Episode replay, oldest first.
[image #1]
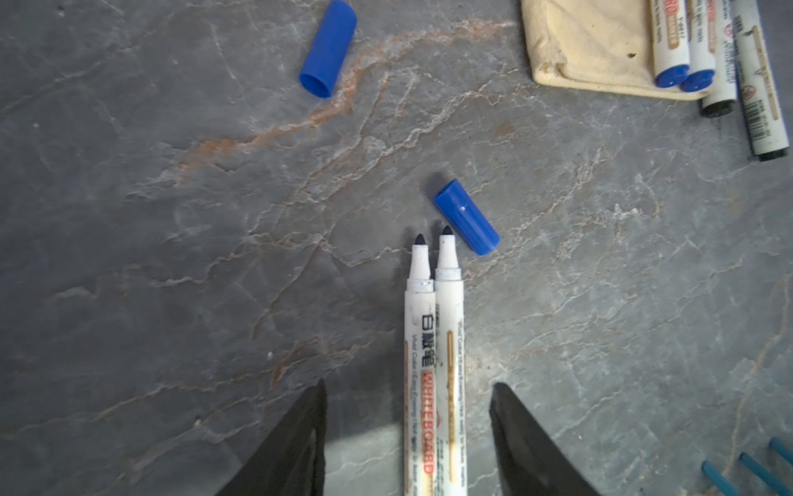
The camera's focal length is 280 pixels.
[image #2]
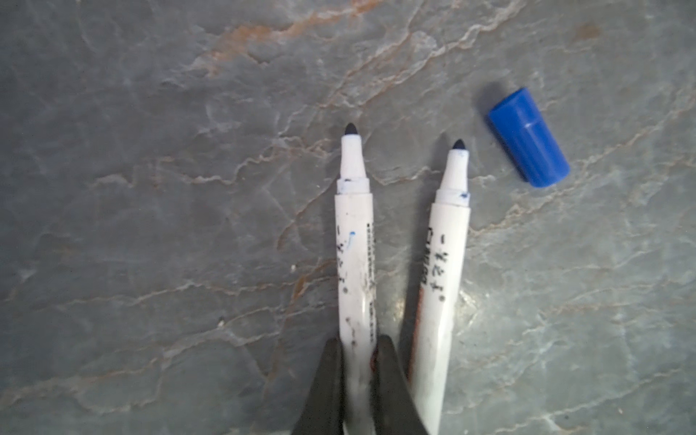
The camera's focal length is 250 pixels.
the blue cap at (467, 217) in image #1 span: 3.5 cm.
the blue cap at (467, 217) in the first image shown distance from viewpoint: 12.4 cm.
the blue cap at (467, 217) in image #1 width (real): 1.3 cm.
